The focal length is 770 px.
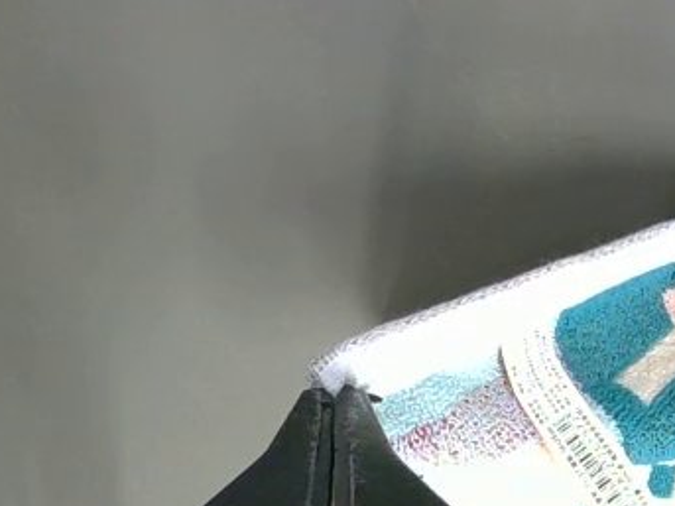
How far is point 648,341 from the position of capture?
198 millimetres

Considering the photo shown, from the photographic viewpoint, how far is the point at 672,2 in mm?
196

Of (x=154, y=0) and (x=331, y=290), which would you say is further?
(x=331, y=290)

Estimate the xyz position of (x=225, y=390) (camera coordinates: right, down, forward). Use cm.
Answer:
(-3.1, 3.9, 21.3)

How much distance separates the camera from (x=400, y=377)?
163 mm

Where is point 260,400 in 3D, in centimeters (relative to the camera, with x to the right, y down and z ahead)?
(-2.2, 4.2, 21.6)

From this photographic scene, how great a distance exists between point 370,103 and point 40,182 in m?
0.082

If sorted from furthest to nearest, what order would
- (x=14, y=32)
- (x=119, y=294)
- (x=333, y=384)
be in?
(x=119, y=294) → (x=14, y=32) → (x=333, y=384)

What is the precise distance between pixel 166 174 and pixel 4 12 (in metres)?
0.049

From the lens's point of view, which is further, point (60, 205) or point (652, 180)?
point (652, 180)

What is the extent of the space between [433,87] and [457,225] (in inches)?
1.46

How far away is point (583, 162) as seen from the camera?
0.680 ft

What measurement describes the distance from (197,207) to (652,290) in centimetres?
11.9

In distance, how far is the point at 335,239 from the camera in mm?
203

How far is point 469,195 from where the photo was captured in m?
0.205

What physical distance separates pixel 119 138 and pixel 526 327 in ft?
0.355

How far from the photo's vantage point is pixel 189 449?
0.218 m

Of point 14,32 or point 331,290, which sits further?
point 331,290

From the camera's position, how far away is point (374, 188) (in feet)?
0.656

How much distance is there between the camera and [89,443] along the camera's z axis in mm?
211

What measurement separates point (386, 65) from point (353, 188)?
31 mm

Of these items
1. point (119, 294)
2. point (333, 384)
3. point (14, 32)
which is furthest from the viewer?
point (119, 294)

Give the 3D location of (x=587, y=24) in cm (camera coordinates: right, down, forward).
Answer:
(6.2, -5.6, 19.5)
